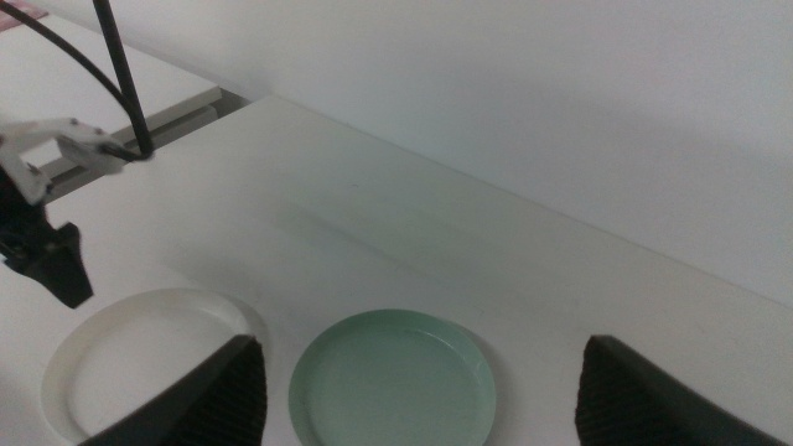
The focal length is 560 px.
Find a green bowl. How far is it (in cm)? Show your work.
Location: (390, 377)
Endpoints: (293, 377), (492, 377)
Size in the image = 492 − 293 = 199 px
Actual size ≈ 18.5 cm
Depth = focal length × actual size ÷ size in the image = 560 × 18.5 ÷ 199 = 52.1 cm
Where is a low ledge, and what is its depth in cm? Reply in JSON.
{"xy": [187, 104], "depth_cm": 97.9}
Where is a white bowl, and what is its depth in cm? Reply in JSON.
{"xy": [150, 361], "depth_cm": 54.6}
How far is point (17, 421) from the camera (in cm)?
49.8
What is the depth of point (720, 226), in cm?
62.7
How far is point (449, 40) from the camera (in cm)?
71.2
